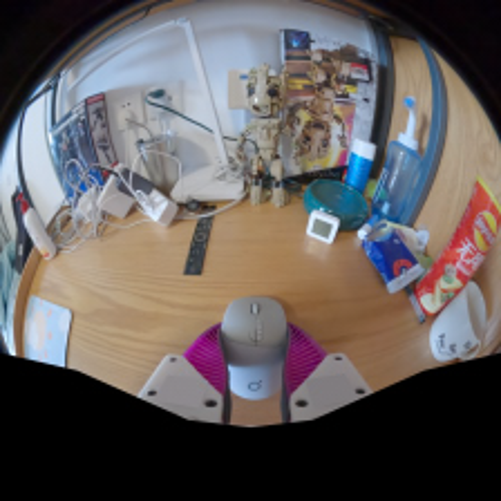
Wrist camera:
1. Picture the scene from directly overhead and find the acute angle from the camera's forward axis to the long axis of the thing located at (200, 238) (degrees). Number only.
1
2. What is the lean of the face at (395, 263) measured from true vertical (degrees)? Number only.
76
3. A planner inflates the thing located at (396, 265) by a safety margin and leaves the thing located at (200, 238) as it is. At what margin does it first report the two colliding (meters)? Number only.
0.235
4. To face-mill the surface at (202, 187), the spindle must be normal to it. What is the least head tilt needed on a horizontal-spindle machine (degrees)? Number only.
87
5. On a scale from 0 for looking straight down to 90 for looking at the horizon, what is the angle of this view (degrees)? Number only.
42
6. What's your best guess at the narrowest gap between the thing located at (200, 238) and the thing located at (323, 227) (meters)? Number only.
0.152
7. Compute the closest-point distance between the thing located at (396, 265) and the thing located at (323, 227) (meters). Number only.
0.044
